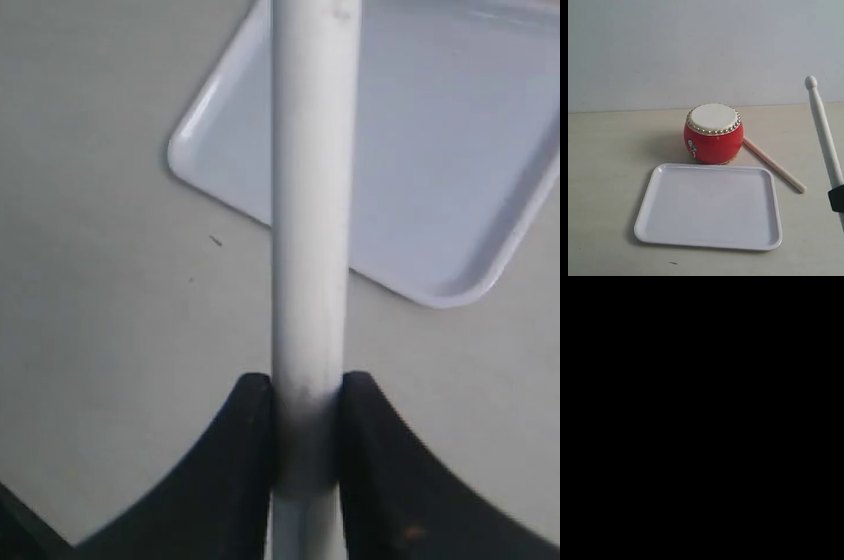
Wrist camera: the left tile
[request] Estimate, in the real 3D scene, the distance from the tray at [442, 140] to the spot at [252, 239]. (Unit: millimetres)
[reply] About 138 millimeters.
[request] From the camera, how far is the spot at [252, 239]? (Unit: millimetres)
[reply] The depth is 389 millimeters.
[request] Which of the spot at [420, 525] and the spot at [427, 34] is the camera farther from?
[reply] The more distant is the spot at [427, 34].
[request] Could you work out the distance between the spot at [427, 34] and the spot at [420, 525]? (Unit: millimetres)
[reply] Estimated: 370 millimeters.
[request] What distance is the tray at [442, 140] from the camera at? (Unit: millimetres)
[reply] Looks like 346 millimeters.
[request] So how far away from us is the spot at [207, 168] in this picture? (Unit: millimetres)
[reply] Maybe 423 millimeters.
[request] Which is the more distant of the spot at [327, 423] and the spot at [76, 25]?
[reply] The spot at [76, 25] lies farther out.
